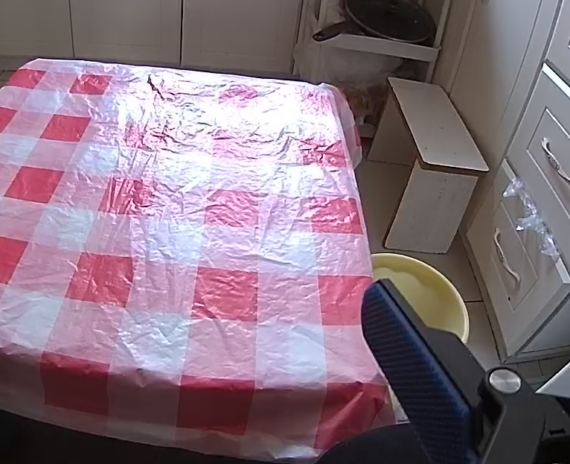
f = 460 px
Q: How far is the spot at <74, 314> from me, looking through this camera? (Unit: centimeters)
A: Approximately 35.1 centimeters
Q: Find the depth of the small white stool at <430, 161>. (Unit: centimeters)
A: Approximately 90.8 centimeters
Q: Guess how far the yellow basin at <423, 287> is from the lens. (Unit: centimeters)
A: Approximately 70.1 centimeters
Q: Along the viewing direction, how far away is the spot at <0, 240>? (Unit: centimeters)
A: Approximately 38.3 centimeters
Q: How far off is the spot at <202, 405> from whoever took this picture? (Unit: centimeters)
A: Approximately 33.8 centimeters
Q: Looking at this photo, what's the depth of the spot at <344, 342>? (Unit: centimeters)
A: Approximately 38.0 centimeters
